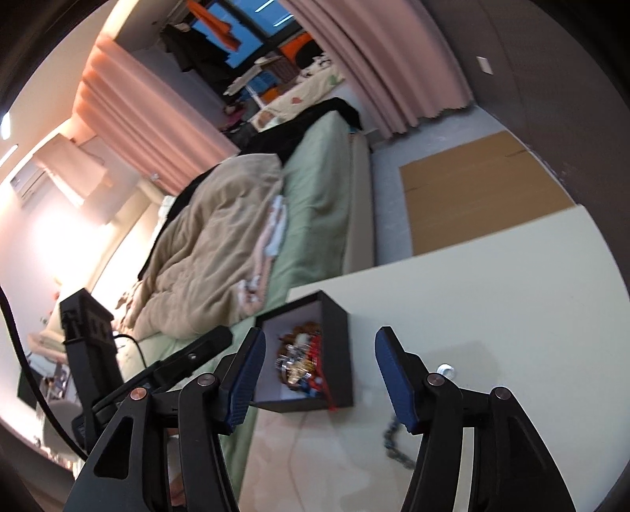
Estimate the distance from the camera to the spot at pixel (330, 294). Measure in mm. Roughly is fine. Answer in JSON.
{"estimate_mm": 329}
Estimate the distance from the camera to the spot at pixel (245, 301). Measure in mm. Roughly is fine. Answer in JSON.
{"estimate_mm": 411}
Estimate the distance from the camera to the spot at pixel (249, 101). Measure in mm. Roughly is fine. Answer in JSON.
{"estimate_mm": 1907}
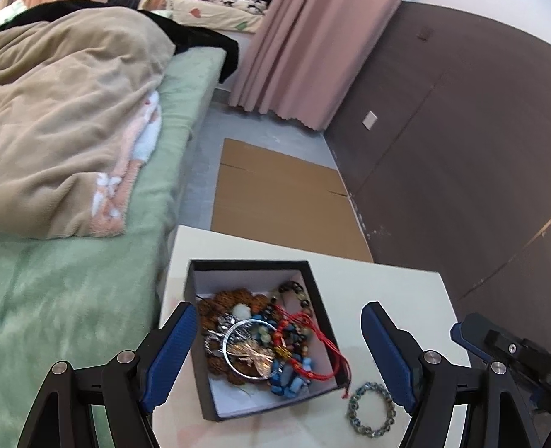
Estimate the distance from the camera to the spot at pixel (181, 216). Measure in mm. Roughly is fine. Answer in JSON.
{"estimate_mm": 835}
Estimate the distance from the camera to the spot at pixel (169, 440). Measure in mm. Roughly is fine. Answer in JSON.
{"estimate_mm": 127}
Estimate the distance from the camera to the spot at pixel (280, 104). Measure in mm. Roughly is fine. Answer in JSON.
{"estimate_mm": 1502}
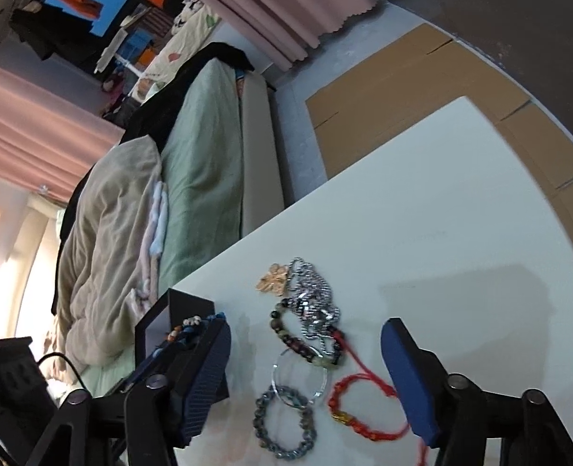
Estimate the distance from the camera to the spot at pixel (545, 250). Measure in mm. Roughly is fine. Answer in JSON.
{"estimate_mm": 113}
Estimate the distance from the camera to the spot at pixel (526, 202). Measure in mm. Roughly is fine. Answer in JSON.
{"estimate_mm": 130}
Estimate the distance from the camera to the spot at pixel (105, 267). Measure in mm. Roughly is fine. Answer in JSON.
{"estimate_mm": 568}
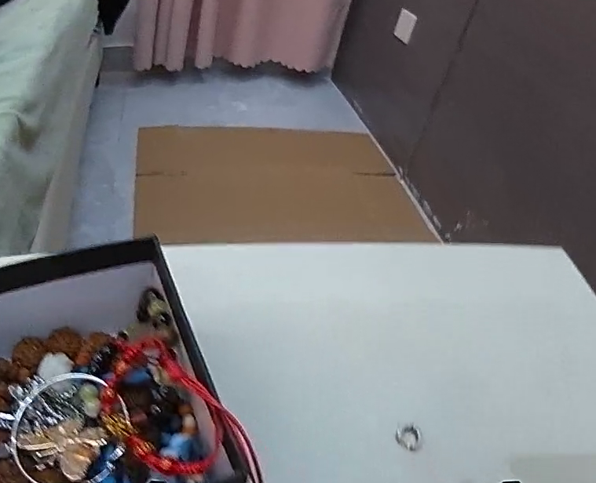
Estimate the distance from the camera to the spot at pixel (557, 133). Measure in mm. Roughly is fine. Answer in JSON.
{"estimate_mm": 770}
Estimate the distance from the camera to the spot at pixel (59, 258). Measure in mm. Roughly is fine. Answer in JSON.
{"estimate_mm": 186}
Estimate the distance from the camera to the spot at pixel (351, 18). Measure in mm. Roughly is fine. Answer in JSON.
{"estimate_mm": 1577}
